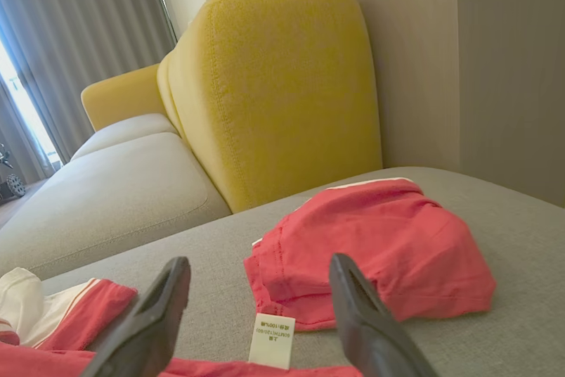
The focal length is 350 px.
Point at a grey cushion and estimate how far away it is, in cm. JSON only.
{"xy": [131, 194], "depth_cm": 76.1}
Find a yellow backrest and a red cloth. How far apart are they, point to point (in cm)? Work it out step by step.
Yellow backrest: pixel (265, 76), depth ≈ 55.0 cm
Red cloth: pixel (371, 220), depth ≈ 29.2 cm
Offset in the image plane ≈ 25.7 cm
Depth offset = 55.0 - 29.2 = 25.8 cm
Straight-line distance = sqrt(offset in the image plane^2 + depth offset^2) = sqrt(25.7^2 + 25.8^2) = 36.4 cm
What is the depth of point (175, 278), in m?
0.097
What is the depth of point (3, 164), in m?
2.958
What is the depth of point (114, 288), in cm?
31.1
